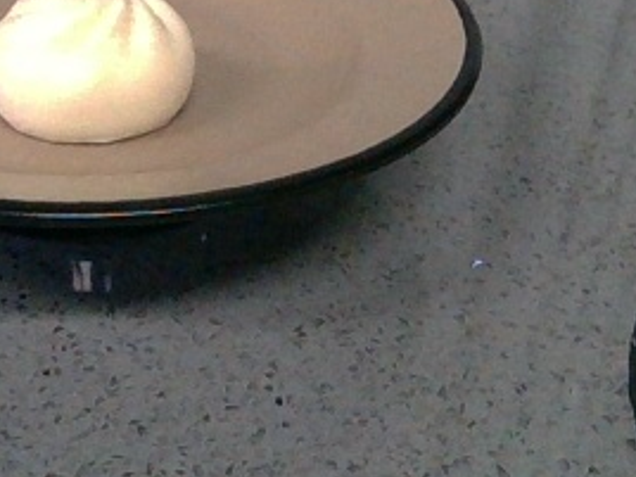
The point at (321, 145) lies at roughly 22.9 cm from the camera.
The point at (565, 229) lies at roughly 28.4 cm from the camera.
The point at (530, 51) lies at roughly 38.0 cm from the camera.
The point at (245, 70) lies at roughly 30.3 cm from the camera.
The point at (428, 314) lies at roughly 24.6 cm from the camera.
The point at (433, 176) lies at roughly 29.8 cm from the camera.
